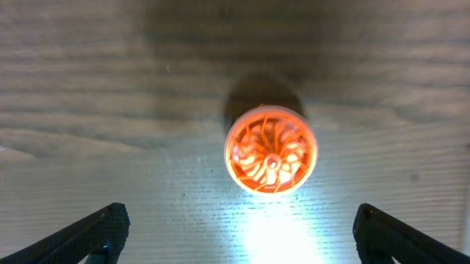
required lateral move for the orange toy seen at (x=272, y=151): right
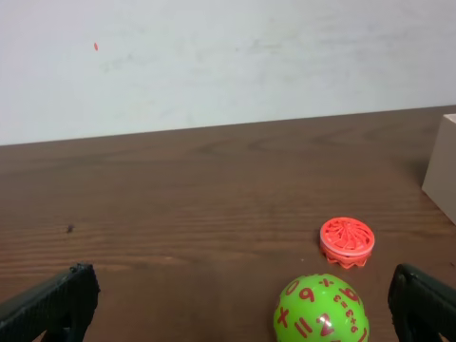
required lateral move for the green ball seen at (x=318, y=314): right
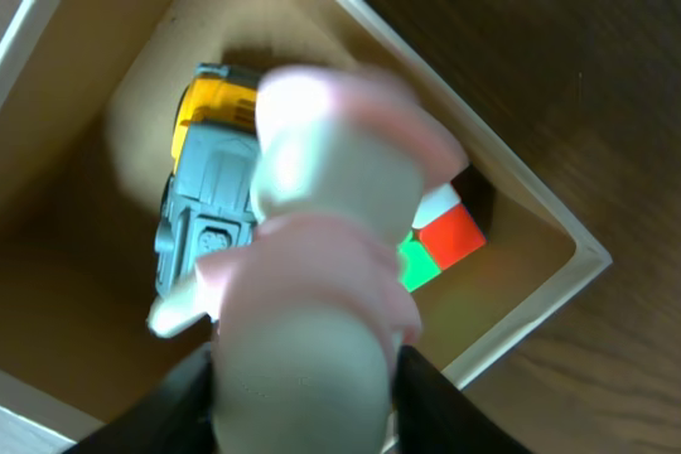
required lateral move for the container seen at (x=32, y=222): left
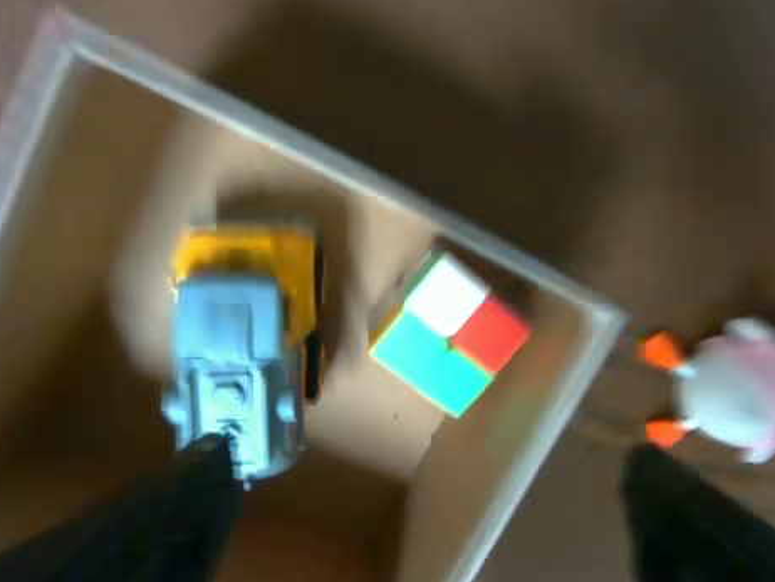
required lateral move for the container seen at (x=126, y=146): left
